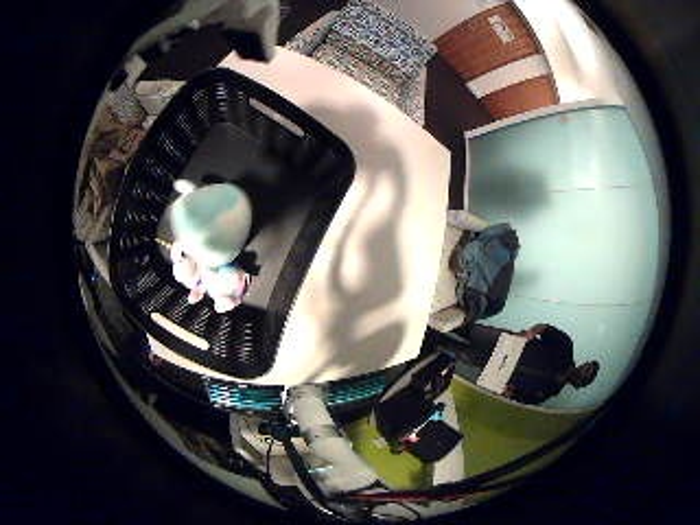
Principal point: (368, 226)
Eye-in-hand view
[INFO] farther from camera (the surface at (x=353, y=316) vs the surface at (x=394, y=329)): the surface at (x=394, y=329)
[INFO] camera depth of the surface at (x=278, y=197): 27.6 cm
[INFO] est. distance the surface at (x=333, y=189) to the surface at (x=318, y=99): 25.2 cm
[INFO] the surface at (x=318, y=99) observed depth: 31.0 cm
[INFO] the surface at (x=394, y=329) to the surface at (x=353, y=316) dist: 15.8 cm
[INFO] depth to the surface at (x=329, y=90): 32.3 cm
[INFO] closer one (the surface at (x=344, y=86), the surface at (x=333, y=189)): the surface at (x=333, y=189)
